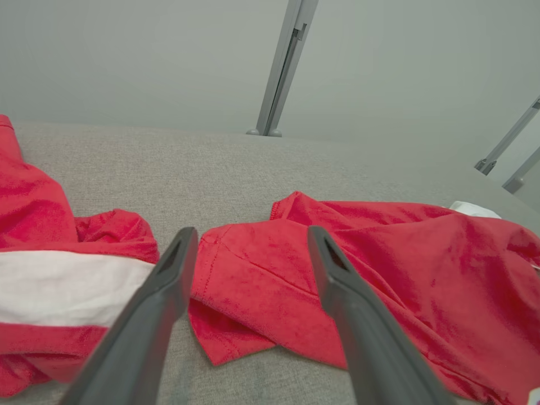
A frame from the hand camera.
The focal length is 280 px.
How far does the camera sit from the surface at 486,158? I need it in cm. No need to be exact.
I'd estimate 111 centimetres.
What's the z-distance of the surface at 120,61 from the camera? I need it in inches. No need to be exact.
Depth: 21 inches.
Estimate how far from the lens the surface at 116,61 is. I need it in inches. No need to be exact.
Depth: 20 inches.
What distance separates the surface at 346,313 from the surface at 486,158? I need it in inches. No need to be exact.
Around 53 inches, point to point.
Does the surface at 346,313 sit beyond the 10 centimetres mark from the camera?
no
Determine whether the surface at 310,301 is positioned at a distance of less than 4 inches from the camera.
no
